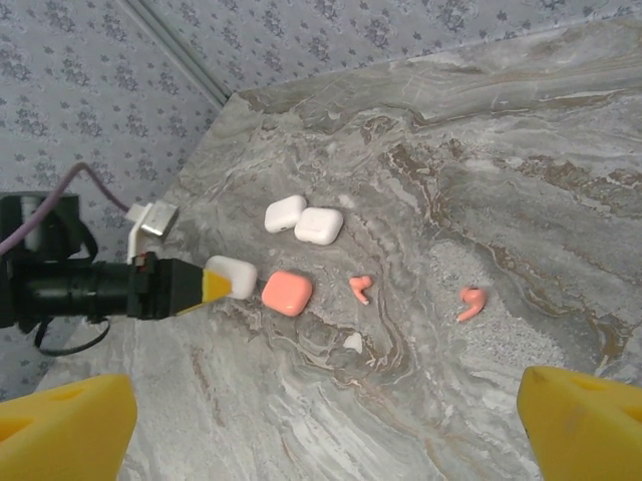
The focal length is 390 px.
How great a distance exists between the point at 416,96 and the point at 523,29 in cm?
15.0

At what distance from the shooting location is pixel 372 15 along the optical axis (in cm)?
56.0

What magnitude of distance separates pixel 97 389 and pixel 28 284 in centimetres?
36.1

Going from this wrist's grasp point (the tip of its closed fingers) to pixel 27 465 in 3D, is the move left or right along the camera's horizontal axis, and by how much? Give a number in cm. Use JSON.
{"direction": "left", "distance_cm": 4.8}

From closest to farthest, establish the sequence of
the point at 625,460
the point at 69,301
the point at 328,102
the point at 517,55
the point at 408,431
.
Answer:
1. the point at 625,460
2. the point at 408,431
3. the point at 69,301
4. the point at 517,55
5. the point at 328,102

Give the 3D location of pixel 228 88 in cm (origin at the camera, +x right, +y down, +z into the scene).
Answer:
(-21.0, -34.1, 87.2)

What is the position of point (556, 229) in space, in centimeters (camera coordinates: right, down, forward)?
(19.6, -0.9, 32.5)

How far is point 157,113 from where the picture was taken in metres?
0.797

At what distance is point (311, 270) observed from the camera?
44.8cm

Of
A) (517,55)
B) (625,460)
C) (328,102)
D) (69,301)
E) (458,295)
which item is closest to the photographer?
(625,460)

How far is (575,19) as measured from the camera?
44.8 cm

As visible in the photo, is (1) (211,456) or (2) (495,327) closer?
(2) (495,327)

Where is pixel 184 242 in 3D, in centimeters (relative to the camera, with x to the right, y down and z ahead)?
(-22.2, 0.2, 62.8)

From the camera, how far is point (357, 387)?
345 millimetres

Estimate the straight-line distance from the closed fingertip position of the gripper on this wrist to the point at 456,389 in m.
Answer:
0.245

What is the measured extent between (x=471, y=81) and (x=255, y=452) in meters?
0.474

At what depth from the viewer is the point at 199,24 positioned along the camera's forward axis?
73.1 cm

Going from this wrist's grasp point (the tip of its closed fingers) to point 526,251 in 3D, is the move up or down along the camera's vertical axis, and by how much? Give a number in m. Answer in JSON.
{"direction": "up", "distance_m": 0.027}

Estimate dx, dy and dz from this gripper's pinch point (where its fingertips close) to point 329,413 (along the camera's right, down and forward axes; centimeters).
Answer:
(0.5, 11.7, 25.2)

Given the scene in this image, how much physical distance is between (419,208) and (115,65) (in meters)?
0.652

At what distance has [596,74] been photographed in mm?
384

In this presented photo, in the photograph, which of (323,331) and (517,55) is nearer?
(323,331)

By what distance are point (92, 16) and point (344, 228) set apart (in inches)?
24.70

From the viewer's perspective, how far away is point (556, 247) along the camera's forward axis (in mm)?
318

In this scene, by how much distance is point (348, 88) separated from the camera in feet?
2.000

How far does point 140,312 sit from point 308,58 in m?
0.520
